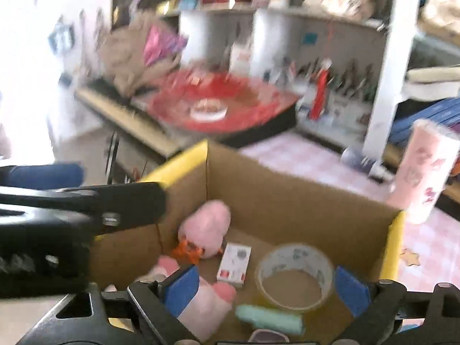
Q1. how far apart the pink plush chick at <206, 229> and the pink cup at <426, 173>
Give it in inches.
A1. 12.9in.

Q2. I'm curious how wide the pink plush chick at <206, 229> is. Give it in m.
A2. 0.047m.

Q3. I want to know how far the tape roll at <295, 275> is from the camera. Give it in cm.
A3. 31.6cm.

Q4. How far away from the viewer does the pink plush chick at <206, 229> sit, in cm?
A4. 29.7cm.

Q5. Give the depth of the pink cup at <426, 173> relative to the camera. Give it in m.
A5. 0.361m.

